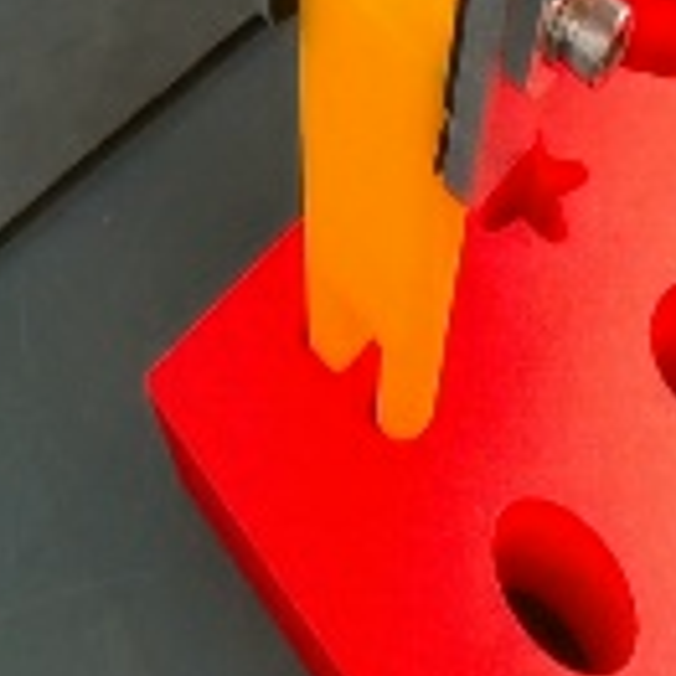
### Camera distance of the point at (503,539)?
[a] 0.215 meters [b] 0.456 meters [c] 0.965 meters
a

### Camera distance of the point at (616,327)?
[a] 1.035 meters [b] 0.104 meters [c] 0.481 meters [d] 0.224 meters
d

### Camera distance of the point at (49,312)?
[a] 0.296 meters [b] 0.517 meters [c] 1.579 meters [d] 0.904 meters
a

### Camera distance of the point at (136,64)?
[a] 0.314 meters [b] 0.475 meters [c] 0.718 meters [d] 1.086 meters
a

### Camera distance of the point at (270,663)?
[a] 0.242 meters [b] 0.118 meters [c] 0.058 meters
a

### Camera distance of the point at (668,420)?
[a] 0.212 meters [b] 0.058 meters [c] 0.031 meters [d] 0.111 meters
a

